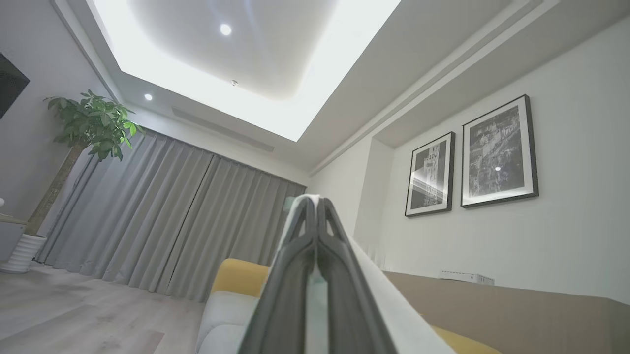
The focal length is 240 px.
the spot at pixel <223, 178> range from camera (feet) = 12
the spot at pixel <336, 192> range from camera (feet) = 9
the spot at pixel <187, 331> range from camera (feet) = 7
the spot at pixel <501, 98> range from camera (feet) = 5
the spot at pixel <484, 191> range from camera (feet) = 4
